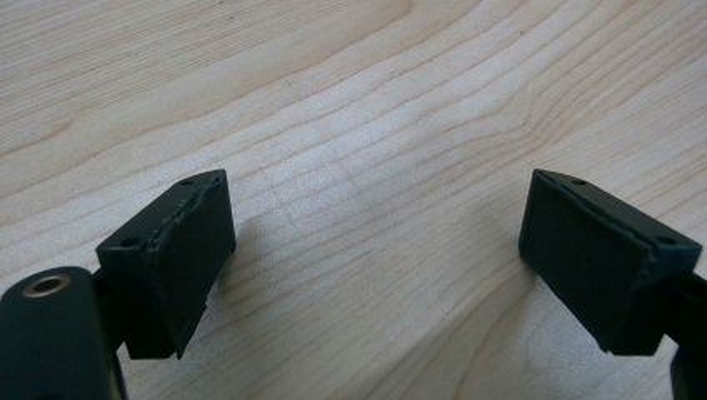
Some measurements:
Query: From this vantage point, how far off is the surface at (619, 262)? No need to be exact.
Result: roughly 6 cm
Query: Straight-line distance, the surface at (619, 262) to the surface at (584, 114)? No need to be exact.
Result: roughly 8 cm
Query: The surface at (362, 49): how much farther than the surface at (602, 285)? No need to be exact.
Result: roughly 6 cm
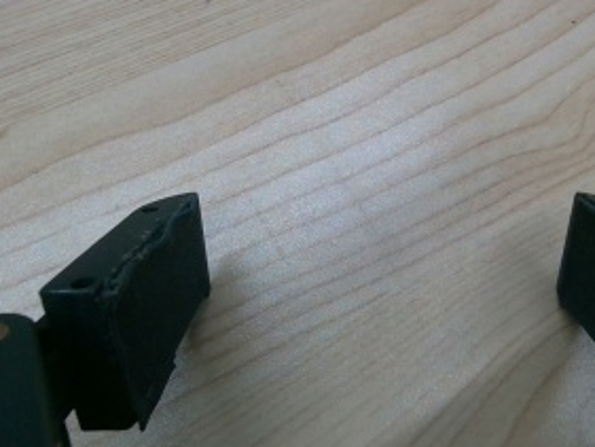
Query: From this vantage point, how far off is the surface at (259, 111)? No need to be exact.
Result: roughly 13 cm
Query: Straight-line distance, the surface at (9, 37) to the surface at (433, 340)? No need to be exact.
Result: roughly 15 cm
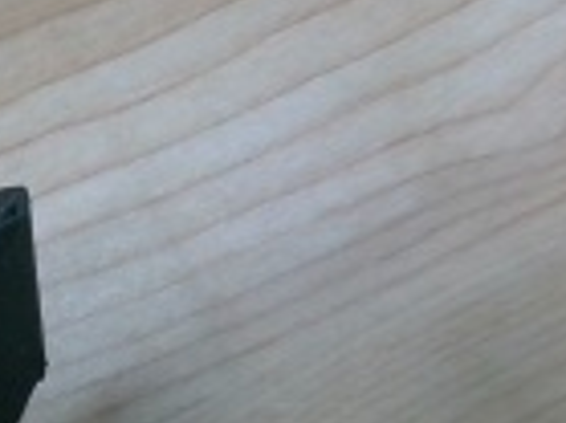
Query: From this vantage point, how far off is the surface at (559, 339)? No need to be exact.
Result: roughly 12 cm
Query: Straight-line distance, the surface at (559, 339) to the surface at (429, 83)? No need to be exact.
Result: roughly 5 cm
